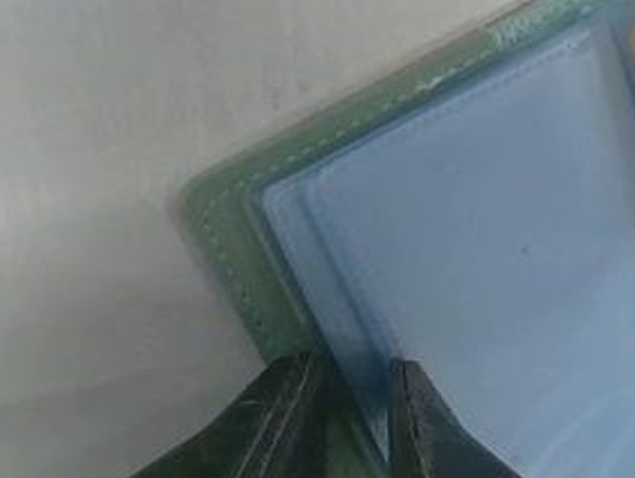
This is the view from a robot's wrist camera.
Looking at this photo, is the spot at 269,406 or the spot at 46,456 farther from where the picture was taken? Return JSON.
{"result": "spot at 46,456"}
I want to know how far the spot at 46,388 is from the camera. In cm, please. Return JSON.
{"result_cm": 14.1}
how far away is the spot at 451,397 from the camera in this shot
In cm, please. Return JSON.
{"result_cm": 16.0}
